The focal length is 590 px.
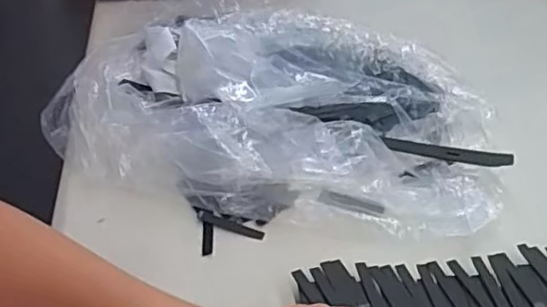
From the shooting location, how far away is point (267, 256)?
0.501 metres

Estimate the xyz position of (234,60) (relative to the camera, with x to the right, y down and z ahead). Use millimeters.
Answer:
(-41, -98, 615)

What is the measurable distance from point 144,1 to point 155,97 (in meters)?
0.325

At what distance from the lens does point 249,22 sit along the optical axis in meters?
0.731

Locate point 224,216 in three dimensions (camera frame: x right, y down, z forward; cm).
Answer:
(-4.3, 5.5, 52.7)

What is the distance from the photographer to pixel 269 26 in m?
0.737

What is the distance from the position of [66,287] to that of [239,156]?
0.227 m

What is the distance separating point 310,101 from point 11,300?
35.1 cm

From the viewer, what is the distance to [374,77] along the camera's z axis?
65.6 cm

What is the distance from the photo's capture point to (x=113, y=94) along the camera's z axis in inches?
24.73

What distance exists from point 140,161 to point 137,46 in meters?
0.234

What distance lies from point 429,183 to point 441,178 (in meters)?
0.014

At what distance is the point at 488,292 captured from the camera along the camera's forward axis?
447 mm

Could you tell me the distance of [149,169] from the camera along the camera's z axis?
1.823 feet

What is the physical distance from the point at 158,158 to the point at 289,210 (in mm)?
131

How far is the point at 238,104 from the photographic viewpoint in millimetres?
561

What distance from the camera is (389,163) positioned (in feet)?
1.849

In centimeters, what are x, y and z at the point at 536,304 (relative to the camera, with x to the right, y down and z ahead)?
(19.4, 11.1, 43.9)
